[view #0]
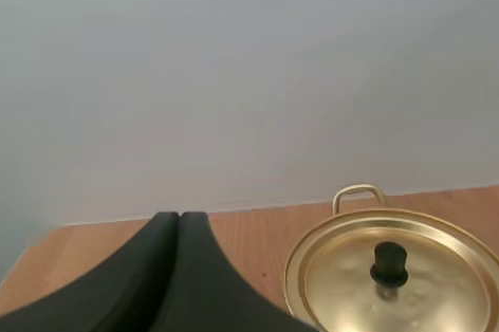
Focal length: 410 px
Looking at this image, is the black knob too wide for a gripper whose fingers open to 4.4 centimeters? no
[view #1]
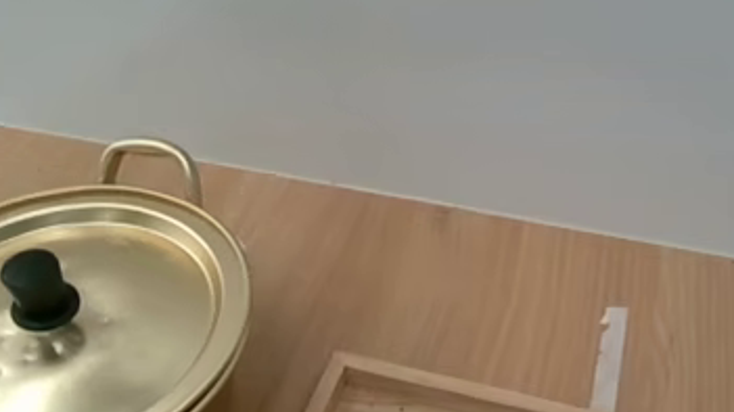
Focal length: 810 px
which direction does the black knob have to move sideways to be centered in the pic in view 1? right
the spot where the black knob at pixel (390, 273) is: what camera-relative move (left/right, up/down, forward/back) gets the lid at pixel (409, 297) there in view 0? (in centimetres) 1.1 centimeters left, 1.5 centimeters up, 0.9 centimeters forward
